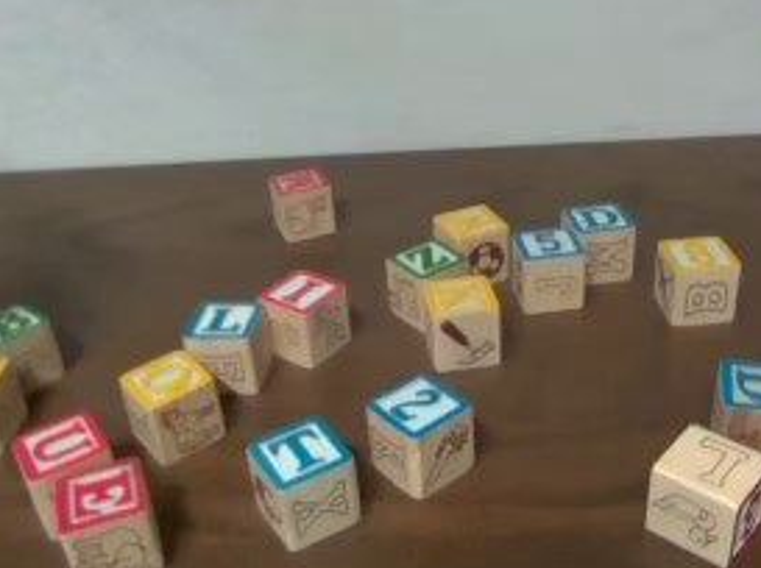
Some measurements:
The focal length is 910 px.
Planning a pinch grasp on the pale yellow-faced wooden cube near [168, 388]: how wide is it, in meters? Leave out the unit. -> 0.039
